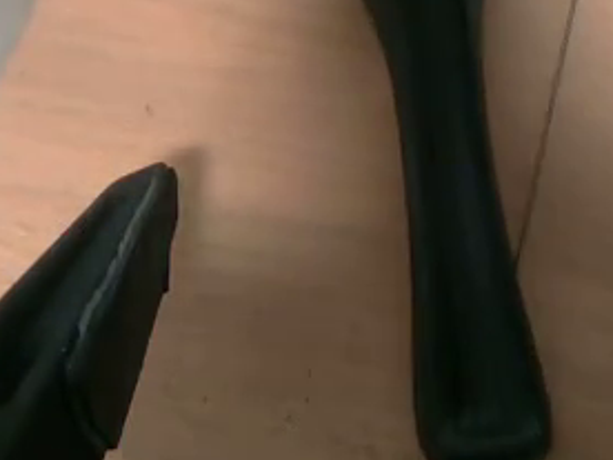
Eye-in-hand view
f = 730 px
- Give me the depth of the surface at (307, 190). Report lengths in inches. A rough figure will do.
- ~6 inches.
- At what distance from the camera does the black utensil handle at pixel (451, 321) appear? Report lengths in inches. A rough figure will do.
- ~5 inches.
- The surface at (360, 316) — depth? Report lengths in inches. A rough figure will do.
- ~6 inches.
